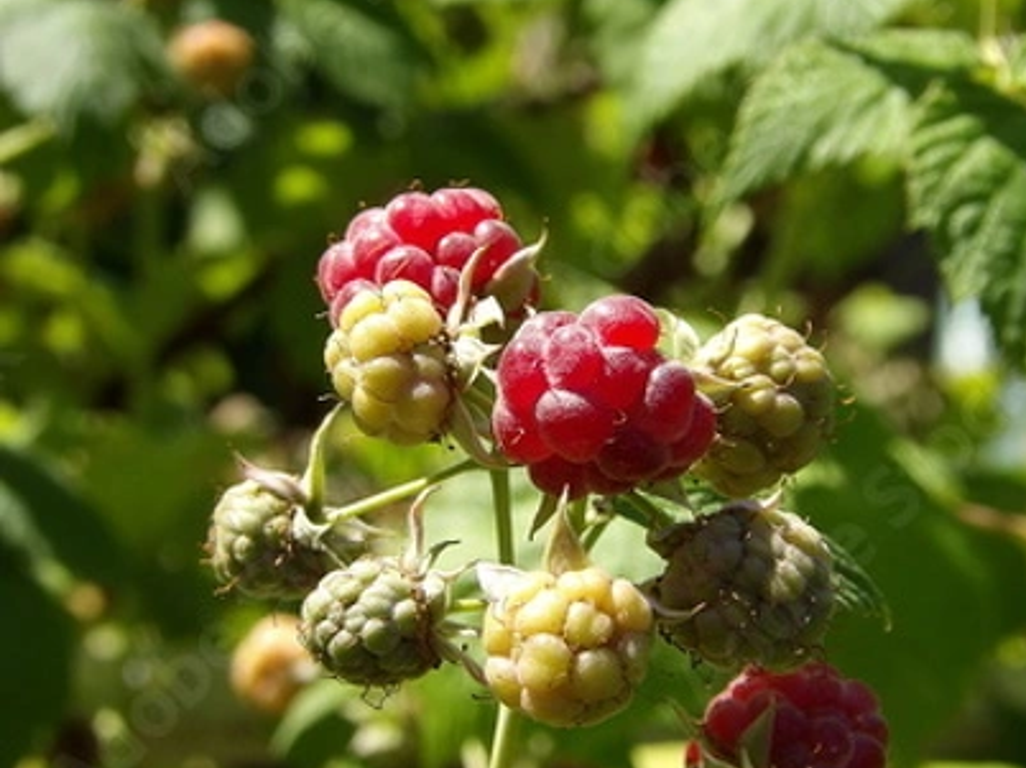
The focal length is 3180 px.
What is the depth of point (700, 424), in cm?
24.9
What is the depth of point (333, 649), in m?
0.248
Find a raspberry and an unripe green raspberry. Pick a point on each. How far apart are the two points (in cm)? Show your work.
Raspberry: pixel (598, 401), depth ≈ 24.5 cm
Unripe green raspberry: pixel (743, 585), depth ≈ 24.5 cm
Offset in the image plane ≈ 1.8 cm
Depth offset = 24.5 - 24.5 = 0.0 cm
Straight-line distance = √(offset in the image plane² + depth offset²) = √(1.8² + 0.0²) = 1.8 cm
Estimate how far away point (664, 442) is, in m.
0.247
